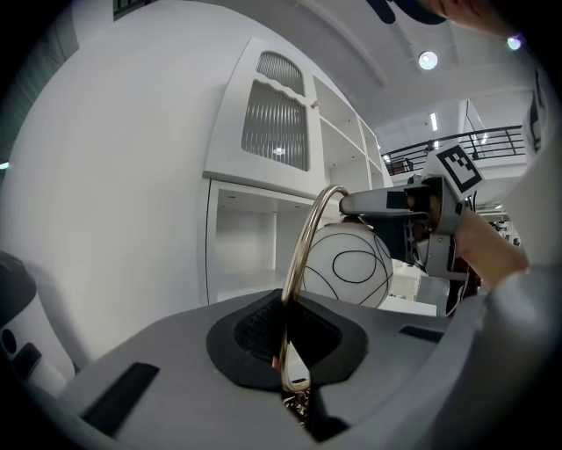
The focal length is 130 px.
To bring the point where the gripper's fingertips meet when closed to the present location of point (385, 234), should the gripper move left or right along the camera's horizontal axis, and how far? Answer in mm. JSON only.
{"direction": "right", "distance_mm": 126}

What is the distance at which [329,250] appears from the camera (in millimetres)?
143

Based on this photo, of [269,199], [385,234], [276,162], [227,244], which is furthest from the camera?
[227,244]

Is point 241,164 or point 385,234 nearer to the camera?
point 385,234

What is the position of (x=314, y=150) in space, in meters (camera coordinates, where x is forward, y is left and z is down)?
(0.340, -0.092, -0.209)

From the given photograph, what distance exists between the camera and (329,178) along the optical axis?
772 mm

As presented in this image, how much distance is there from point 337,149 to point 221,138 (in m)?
0.577

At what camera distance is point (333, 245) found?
144 mm

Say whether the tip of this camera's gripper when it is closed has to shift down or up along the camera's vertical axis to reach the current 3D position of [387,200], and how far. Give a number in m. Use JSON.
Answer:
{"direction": "up", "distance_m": 0.079}

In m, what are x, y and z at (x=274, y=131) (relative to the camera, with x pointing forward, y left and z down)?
(0.275, 0.018, -0.220)

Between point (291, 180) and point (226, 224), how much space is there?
28.5 centimetres

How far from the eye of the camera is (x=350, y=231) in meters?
0.143

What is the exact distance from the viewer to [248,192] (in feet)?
0.839

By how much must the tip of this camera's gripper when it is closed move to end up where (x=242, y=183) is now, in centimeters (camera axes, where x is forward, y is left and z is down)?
(13.5, 8.4, -13.4)

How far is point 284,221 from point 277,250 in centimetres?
11.9

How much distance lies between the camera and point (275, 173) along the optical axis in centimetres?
26.9

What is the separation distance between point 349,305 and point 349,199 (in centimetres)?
12.4

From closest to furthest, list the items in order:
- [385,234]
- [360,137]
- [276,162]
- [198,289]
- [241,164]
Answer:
[385,234]
[198,289]
[241,164]
[276,162]
[360,137]

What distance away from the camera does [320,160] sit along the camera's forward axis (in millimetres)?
349

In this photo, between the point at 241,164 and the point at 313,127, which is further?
the point at 313,127

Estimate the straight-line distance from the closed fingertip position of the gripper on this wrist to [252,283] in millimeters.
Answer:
305

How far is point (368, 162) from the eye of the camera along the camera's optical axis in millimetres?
605

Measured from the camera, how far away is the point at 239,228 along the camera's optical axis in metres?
0.472

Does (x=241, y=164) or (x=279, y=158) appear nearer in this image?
(x=241, y=164)

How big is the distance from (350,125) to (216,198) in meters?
0.892

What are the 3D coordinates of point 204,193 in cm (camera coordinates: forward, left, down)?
(20.6, 13.4, -5.3)

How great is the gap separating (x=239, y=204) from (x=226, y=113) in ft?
0.742
